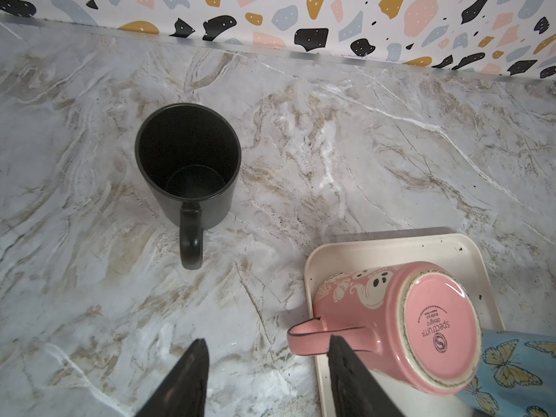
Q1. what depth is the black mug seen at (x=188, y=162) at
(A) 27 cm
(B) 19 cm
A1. A

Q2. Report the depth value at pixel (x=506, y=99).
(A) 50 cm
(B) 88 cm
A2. A

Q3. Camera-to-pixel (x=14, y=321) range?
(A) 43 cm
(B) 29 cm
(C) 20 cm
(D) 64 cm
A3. C

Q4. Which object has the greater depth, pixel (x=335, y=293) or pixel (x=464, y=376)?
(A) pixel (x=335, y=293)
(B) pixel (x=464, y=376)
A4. A

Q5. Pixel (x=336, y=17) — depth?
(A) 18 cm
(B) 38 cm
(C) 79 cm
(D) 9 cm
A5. B

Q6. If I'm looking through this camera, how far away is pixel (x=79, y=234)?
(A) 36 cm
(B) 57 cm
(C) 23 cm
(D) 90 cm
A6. C

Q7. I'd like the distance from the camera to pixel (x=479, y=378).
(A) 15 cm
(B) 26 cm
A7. B

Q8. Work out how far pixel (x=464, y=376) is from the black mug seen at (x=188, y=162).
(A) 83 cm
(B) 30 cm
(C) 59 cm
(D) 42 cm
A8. B

